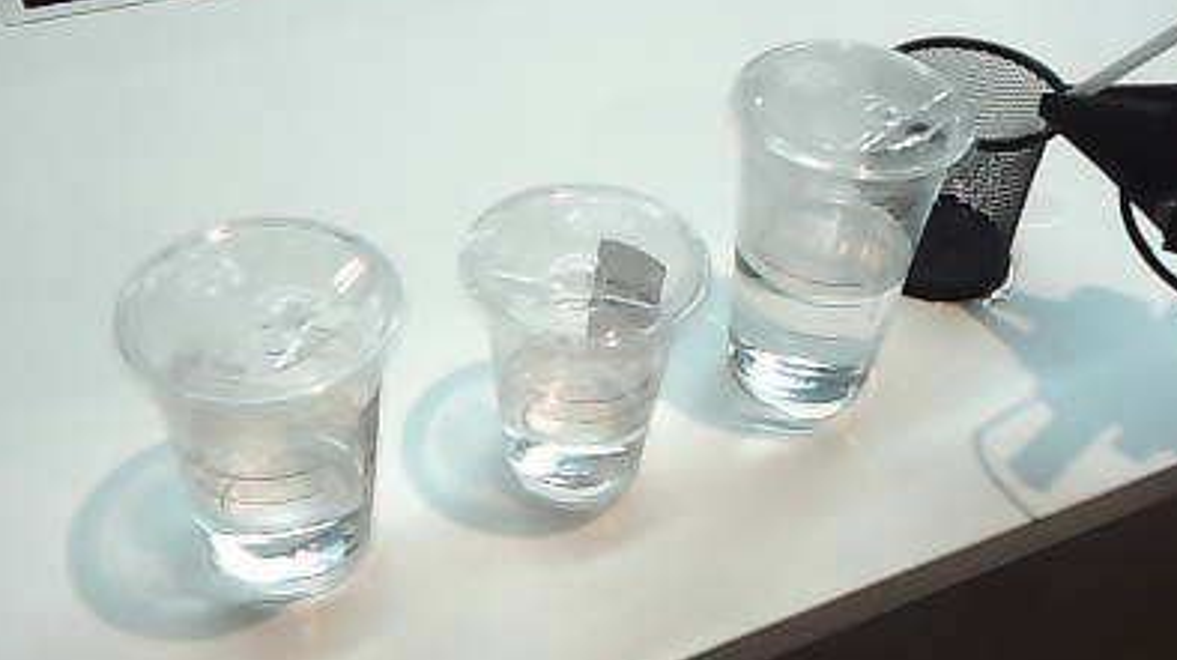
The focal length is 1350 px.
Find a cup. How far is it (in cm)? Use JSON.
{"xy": [261, 327], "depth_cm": 45.7}
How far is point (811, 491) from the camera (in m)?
0.572
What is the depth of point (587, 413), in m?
0.514
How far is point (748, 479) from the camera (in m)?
0.576
